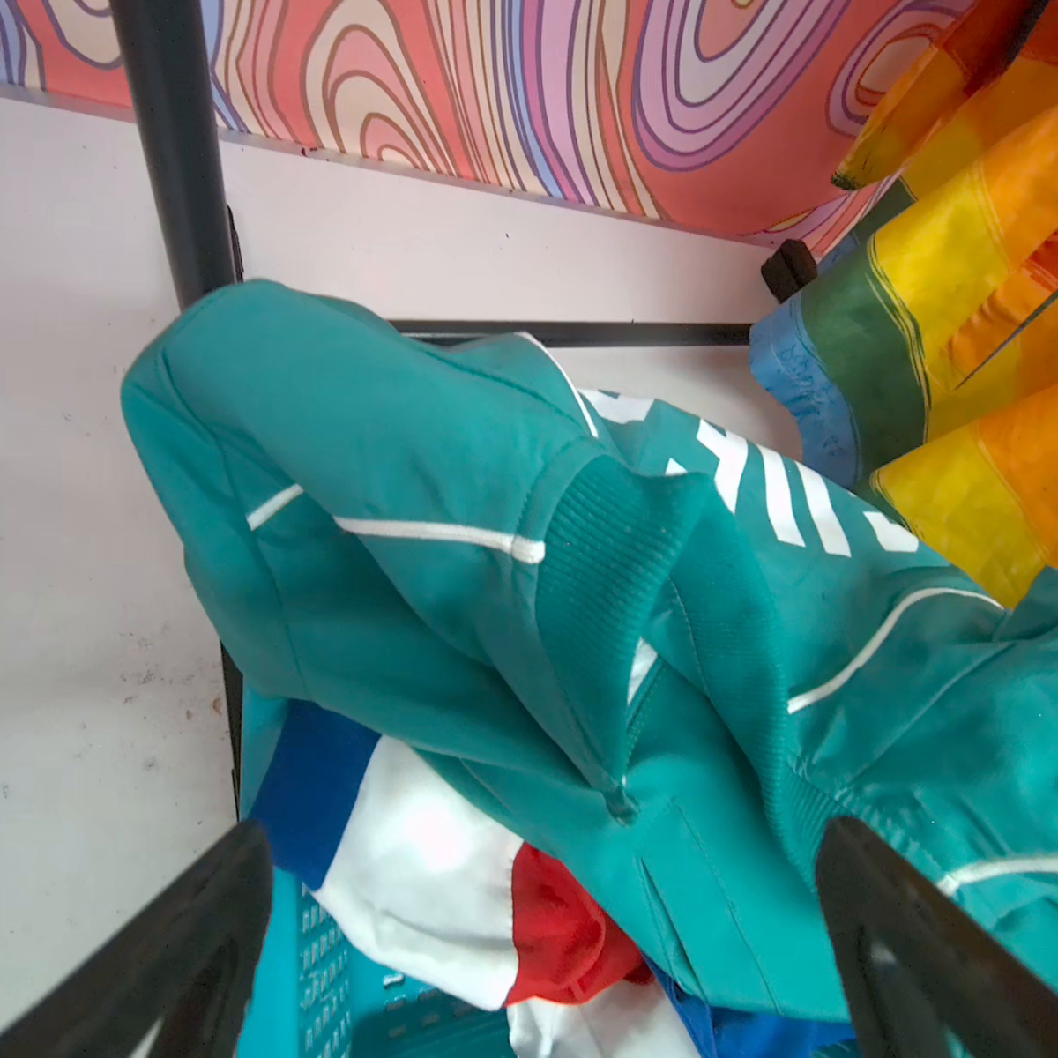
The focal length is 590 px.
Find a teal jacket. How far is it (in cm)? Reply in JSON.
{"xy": [661, 644], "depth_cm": 21.4}
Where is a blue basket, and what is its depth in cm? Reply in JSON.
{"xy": [403, 1023], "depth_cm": 26.8}
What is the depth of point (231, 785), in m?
0.288
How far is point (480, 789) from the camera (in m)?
0.213
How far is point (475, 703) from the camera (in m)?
0.168
